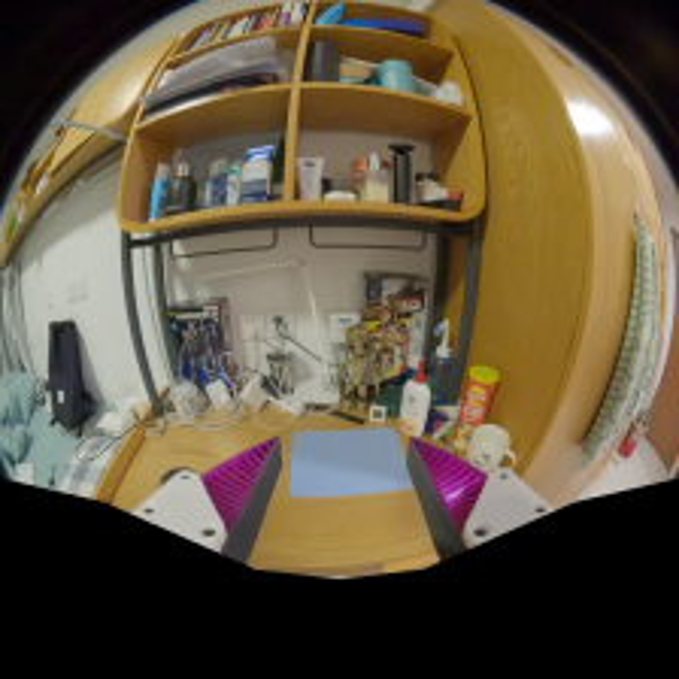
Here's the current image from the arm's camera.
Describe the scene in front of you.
I'm facing a wooden desk with a shelf unit above it, holding books, papers, bottles and toiletries. On the desk are a blue mat, a mug, a red and yellow canister, some bottles, and a tangle of white cables near the wall, with model figures at the back. Fabric and a dark bag are off to the left, and my two gripper fingers with purple ribbed pads are in the foreground.
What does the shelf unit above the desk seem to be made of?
Wood, or a wood-look board
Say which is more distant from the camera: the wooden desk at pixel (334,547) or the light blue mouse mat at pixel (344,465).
The light blue mouse mat.
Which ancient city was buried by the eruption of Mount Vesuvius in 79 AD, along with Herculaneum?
Pompeii
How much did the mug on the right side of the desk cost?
I can't tell its price from the photo.
